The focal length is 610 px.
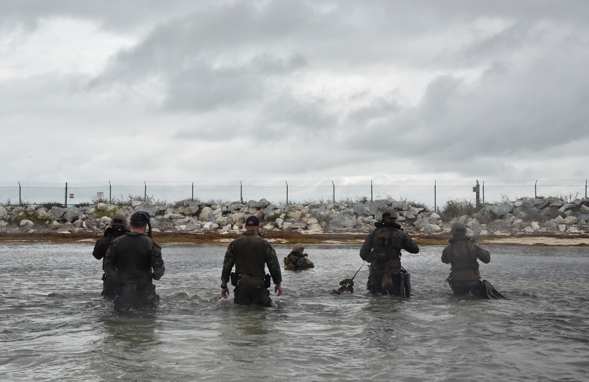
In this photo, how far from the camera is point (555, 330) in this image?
8.82 meters

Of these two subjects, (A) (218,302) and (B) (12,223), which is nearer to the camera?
(A) (218,302)

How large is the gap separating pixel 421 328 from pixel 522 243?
2198 cm

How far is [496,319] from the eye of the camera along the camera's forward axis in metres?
9.59

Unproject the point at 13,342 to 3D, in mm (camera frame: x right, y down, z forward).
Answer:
(-3624, 1962, 7867)

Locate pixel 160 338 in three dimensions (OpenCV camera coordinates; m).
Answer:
(-1.76, 1.94, 8.00)

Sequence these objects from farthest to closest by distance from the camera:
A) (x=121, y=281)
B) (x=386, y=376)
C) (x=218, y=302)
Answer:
(x=218, y=302) > (x=121, y=281) > (x=386, y=376)

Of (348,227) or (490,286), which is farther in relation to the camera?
(348,227)

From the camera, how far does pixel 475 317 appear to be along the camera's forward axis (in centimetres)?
973

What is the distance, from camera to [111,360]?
6.82m

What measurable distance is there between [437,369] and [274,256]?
3757mm

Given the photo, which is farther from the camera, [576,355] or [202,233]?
[202,233]

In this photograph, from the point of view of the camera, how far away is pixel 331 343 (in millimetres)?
7914

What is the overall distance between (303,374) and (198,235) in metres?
27.3

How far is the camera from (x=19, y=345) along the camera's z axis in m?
7.72

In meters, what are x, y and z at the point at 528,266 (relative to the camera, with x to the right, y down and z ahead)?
(7.40, 2.39, 19.30)

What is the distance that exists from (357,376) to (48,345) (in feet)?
13.2

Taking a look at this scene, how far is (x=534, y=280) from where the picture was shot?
1546cm

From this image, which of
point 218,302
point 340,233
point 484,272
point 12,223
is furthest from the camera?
point 12,223

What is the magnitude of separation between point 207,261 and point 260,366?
14.7 metres

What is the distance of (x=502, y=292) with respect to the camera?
13.1 meters

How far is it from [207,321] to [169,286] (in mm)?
4840

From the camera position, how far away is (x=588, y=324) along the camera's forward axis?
30.6ft
